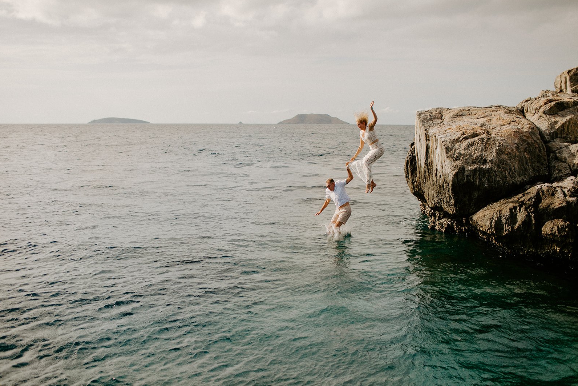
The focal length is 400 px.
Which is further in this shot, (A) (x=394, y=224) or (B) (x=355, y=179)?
(B) (x=355, y=179)

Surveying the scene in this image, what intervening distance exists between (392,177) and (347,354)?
24476 mm

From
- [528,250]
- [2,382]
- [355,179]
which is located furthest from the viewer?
[355,179]

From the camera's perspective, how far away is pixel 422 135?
49.4ft

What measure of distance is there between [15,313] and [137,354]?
3.83 meters

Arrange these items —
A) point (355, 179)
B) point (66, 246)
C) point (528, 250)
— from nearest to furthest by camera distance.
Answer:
point (528, 250), point (66, 246), point (355, 179)

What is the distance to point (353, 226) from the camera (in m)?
17.0

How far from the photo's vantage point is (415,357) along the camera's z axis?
7.51 metres

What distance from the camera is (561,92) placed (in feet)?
53.9

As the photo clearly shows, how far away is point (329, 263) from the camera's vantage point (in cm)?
1240

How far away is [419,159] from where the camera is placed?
52.8 feet

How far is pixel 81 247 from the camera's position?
1388cm

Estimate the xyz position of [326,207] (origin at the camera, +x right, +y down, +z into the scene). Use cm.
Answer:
(195, 76, 2102)

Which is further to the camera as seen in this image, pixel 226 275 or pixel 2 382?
pixel 226 275

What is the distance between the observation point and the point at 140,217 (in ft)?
59.2

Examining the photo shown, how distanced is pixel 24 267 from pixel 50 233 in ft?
12.0

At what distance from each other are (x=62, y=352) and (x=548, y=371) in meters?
8.84

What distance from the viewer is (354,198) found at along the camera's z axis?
2327 cm

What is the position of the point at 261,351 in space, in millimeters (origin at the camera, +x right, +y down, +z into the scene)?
(-523, 3005, 7660)

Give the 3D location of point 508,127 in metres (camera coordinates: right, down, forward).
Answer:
(7.12, -2.12, 13.10)

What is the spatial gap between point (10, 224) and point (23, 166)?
82.9 ft

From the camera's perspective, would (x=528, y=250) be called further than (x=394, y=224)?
No

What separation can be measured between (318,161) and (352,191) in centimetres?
1937
